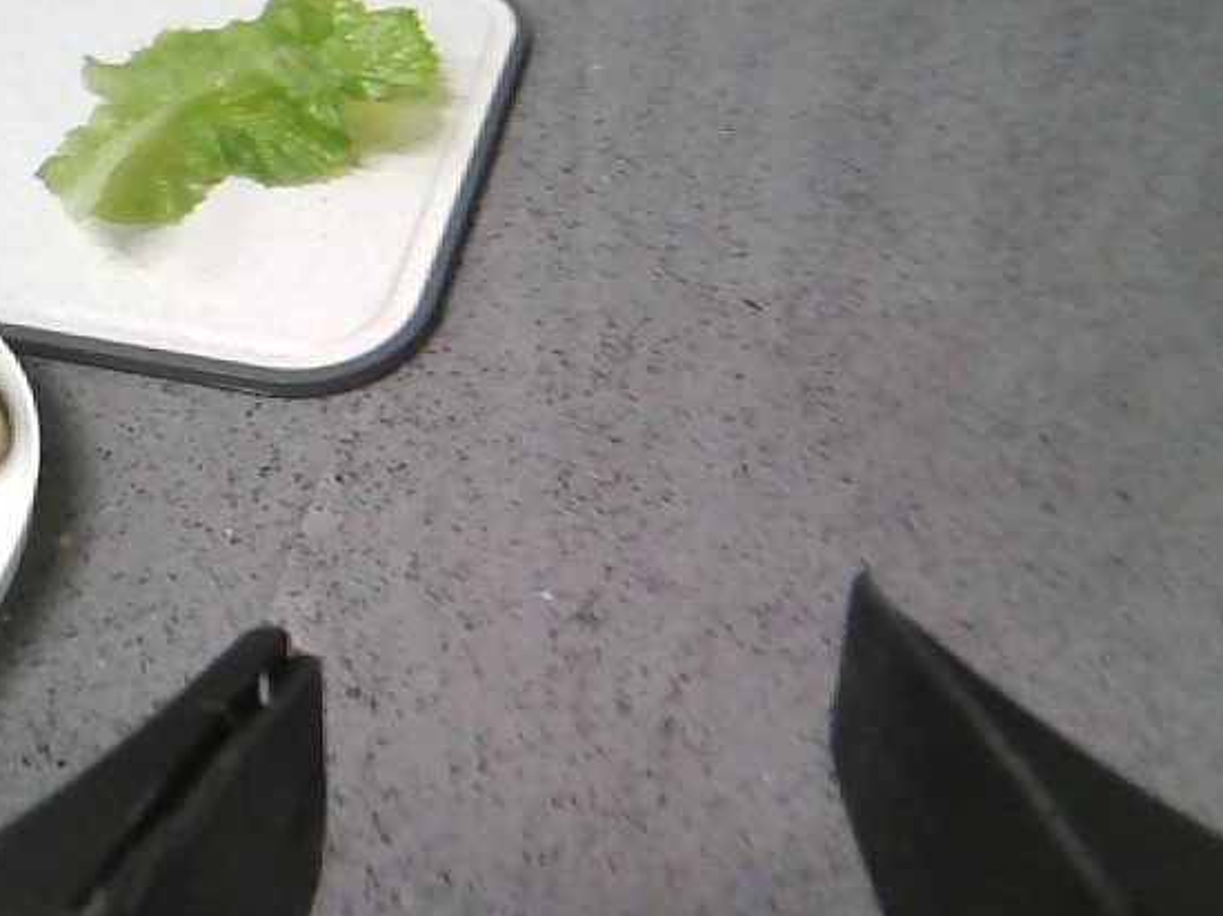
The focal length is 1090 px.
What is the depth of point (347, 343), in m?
0.346
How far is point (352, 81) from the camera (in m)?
0.398
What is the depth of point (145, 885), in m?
0.073
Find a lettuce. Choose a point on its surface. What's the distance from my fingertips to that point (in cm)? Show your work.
Where the fingertips would meet: at (579, 699), depth ≈ 11.7 cm
Lettuce: at (243, 96), depth ≈ 39.9 cm
Ahead = object depth - fingertip depth = 39.9 - 11.7 = 28.2 cm
Right of the fingertips ≈ -11.5 cm
Down from the fingertips ≈ -14.2 cm
Total distance = sqrt(ahead^2 + right^2 + down^2) = sqrt(28.2^2 + (-11.5)^2 + (-14.2)^2) = 33.6 cm
